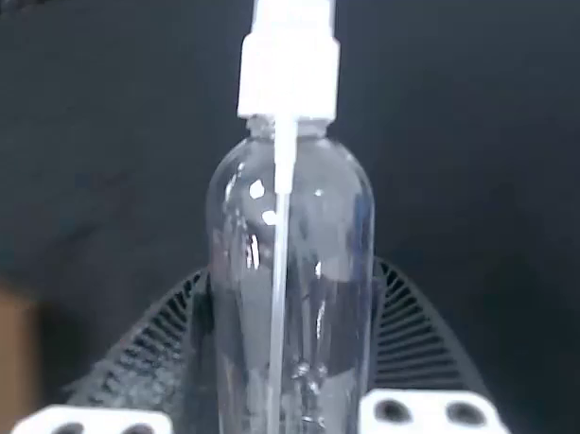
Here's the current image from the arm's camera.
The spot at (451, 206) and the spot at (394, 11) differ in depth, and the closer of them is the spot at (451, 206).
The distance separating the spot at (13, 238) and the spot at (558, 128) is roughly 30.9 cm.
The spot at (394, 11) and the spot at (367, 36) are 2.6 cm apart.
Seen from the camera, the spot at (13, 238) lies at a depth of 23.5 cm.
